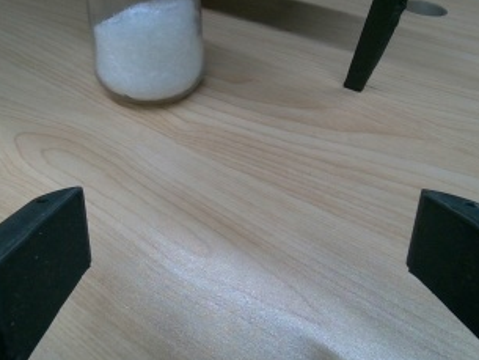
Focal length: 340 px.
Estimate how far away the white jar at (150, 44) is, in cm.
17.0
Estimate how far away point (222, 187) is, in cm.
14.8
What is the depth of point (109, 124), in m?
0.172
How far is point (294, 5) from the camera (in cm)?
30.7
